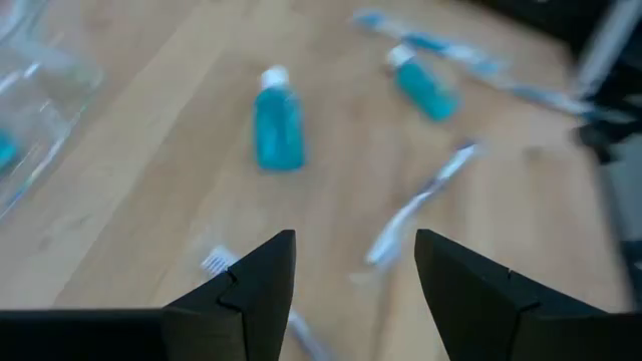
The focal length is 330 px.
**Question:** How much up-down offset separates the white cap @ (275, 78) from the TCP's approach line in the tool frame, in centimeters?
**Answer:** up: 4.5

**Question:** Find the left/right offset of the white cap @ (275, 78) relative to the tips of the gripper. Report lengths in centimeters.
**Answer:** left: 5.1

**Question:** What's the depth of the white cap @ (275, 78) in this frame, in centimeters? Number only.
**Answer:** 27.1

